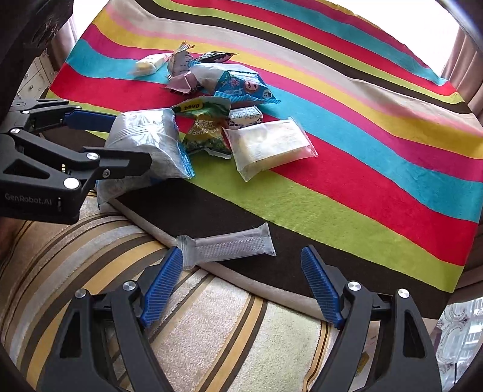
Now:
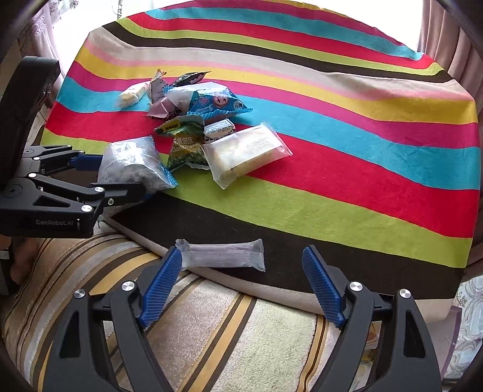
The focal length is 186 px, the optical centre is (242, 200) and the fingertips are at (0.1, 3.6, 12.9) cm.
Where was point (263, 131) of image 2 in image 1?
[292, 127]
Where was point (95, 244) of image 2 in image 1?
[93, 226]
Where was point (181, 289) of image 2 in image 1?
[192, 287]
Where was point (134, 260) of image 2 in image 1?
[138, 249]
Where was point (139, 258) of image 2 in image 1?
[145, 247]
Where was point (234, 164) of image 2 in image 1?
[261, 156]
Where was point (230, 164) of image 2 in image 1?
[256, 155]
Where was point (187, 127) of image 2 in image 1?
[211, 109]
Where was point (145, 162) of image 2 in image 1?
[159, 143]
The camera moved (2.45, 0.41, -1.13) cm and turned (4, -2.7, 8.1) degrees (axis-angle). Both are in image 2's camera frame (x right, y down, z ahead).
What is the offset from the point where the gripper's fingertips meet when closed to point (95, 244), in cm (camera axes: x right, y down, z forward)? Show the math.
Same point in image 1: (93, 226)
Lens distortion: too large to triangulate
Estimated depth ~ 12.1 cm
Right of the camera ~ -12.8 cm
Down from the camera ~ 3.8 cm
From the fingertips = (right, down, depth) - fingertips = (-12.8, 3.8, 12.1) - (0.1, 3.6, 12.9) = (-12.9, 0.2, -0.8) cm
Is that point where the fingertips would close? no
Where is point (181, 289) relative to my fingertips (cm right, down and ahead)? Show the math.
Same point in image 1: (192, 287)
Lens distortion: too large to triangulate
Estimated depth ~ 11.4 cm
Right of the camera ~ -4.2 cm
Down from the camera ~ 6.2 cm
From the fingertips = (right, down, depth) - fingertips = (-4.2, 6.2, 11.4) - (0.1, 3.6, 12.9) = (-4.3, 2.6, -1.5) cm
Is that point where the fingertips would close? no
